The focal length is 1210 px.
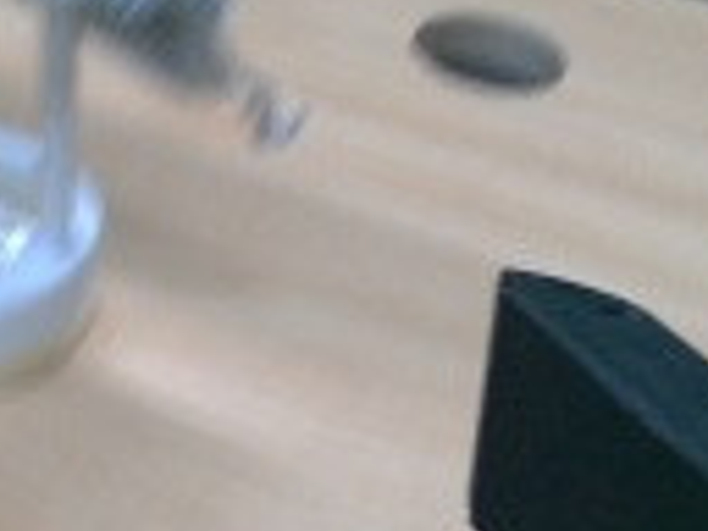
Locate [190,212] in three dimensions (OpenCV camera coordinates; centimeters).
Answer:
(-4.4, -1.4, 31.9)

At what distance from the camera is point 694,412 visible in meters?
0.085

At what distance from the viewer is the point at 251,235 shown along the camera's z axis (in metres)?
0.317

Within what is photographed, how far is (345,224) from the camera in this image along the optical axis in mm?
327

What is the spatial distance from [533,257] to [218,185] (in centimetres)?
8.5

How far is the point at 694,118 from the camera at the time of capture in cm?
40.1

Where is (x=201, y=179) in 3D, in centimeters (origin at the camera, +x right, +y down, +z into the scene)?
(-4.3, -2.3, 33.1)

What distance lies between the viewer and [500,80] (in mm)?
400

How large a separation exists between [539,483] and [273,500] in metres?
0.157

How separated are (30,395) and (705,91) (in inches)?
10.01

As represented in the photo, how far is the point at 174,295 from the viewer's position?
292 mm

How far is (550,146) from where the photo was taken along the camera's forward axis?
0.376m

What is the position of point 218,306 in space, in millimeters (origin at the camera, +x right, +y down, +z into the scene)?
(-34, 10, 291)

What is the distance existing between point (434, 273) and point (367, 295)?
0.069ft

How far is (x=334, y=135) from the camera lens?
1.178 feet

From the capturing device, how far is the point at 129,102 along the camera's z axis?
1.163 feet
